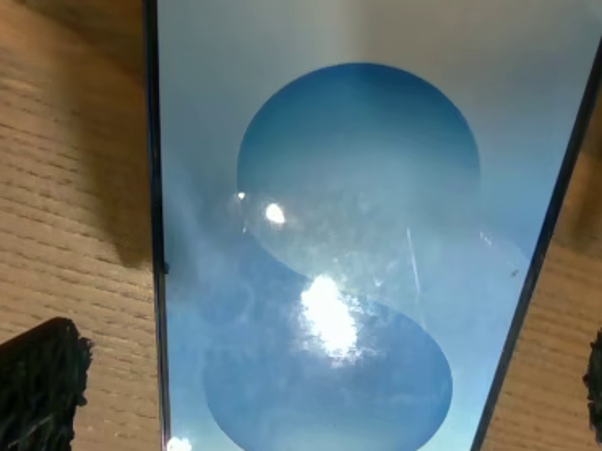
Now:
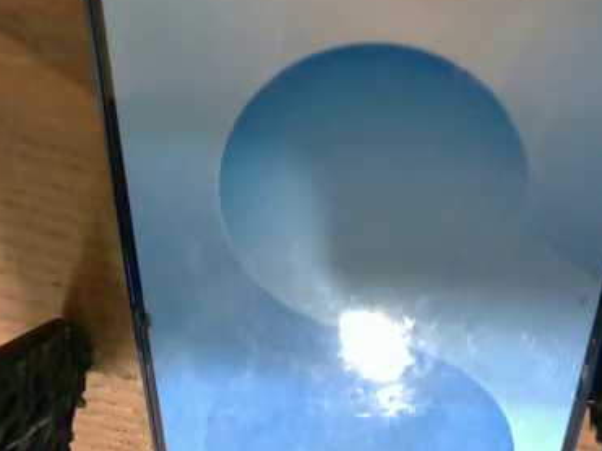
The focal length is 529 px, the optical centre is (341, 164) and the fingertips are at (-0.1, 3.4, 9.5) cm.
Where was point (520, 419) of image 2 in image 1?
[459, 365]
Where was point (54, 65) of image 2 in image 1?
[105, 54]
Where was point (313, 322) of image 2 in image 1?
[302, 277]
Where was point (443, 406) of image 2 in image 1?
[400, 351]
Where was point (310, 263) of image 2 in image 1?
[304, 228]
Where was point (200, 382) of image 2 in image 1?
[204, 323]
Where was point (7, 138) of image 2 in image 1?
[58, 110]
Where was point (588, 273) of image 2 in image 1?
[519, 252]
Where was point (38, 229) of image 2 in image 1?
[75, 187]
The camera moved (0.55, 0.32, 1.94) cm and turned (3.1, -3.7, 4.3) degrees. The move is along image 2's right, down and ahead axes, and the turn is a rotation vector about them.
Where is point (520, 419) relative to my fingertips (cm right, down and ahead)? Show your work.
In image 1: (459, 365)
Lens distortion: small
With the camera's turn undone = (459, 365) rotated by (-3.1, 3.7, -4.3) degrees = (515, 391)
Parallax in y = 391 - 419 = -28 px
Pixels from centre = 391 - 164 = 227 px
Depth = (focal length · move down - pixels from centre · move ahead) / parallax = (529 · 0.32 - 227 · 1.94) / (-28) = (169.28 - 440.38) / (-28) = -271.1 / (-28) = 9.7 cm
Right of the camera = (x - centre x) · depth / focal length = (520 - 341) · 9.7 / 529 = 3.3 cm
Down from the camera = (y - centre y) · depth / focal length = (419 - 164) · 9.7 / 529 = 4.7 cm
From the fingertips = (right, down, depth) - fingertips = (3.3, 4.7, 9.7) - (-0.1, 3.4, 9.5) = (3.4, 1.3, 0.2) cm
Would the fingertips close on that exact spot? maybe
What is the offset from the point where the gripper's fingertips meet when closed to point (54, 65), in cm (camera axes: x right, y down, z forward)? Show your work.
In image 1: (105, 54)
Lens distortion: small
With the camera's turn undone = (105, 54) rotated by (-3.1, 3.7, -4.3) degrees = (140, 102)
Parallax in x = 140 - 54 = 86 px
Pixels from centre = 140 - 341 = -201 px
Depth = (focal length · move right - pixels from centre · move ahead) / parallax = (529 · 0.55 - (-201) · 1.94) / 86 = (290.95 - (-389.94)) / 86 = 680.89 / 86 = 7.9 cm
Right of the camera = (x - centre x) · depth / focal length = (54 - 341) · 7.9 / 529 = -4.3 cm
Down from the camera = (y - centre y) · depth / focal length = (65 - 164) · 7.9 / 529 = -1.5 cm
From the fingertips = (right, down, depth) - fingertips = (-4.3, -1.5, 7.9) - (-0.1, 3.4, 9.5) = (-4.2, -4.9, -1.6) cm
Would the fingertips close on that exact spot? no
